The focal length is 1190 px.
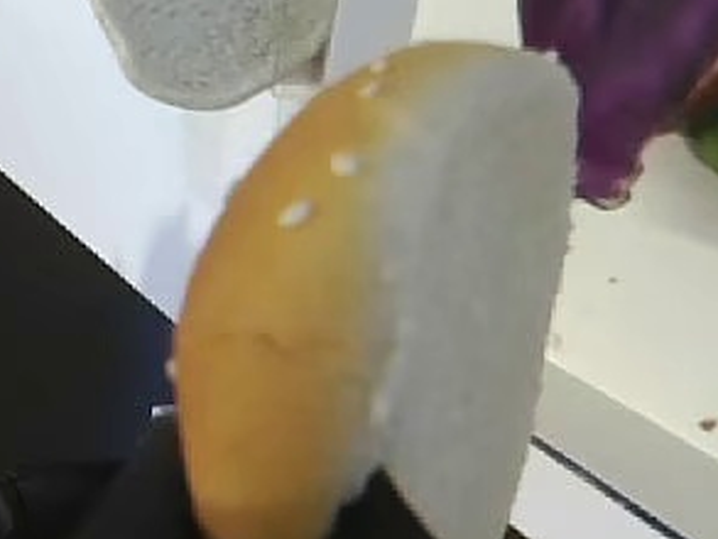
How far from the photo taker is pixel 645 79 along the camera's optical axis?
9.14 inches

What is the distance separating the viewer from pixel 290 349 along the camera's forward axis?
0.278ft

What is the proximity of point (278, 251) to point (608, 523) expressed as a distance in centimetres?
21.0

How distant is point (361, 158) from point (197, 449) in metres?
0.025

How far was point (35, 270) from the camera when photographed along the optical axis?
29.46 inches

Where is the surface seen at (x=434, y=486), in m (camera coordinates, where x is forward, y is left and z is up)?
(0.111, -0.007, -0.019)

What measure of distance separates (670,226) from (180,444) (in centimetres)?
20.7

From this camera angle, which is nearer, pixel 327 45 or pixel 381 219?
pixel 381 219

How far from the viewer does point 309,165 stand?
9.3cm

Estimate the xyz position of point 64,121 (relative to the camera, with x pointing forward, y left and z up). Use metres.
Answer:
(0.639, 0.160, 0.081)

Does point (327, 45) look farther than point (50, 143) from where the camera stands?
No

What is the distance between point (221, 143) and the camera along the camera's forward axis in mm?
487

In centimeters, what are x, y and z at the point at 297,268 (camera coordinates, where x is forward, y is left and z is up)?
(8.7, 0.4, 0.0)

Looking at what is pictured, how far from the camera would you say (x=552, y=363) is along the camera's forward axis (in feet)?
1.067

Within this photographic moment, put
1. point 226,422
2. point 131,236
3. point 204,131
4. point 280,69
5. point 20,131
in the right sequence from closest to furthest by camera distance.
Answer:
point 226,422
point 280,69
point 204,131
point 131,236
point 20,131

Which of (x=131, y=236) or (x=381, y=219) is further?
(x=131, y=236)

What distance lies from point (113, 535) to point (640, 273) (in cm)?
22.5

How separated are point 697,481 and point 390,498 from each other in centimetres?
19.3

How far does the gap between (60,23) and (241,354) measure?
60.0 cm

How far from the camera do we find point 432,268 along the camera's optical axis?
0.319 feet

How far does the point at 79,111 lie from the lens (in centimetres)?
62.2

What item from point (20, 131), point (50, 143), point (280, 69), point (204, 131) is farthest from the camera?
point (20, 131)

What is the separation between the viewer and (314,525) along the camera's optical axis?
0.088 metres
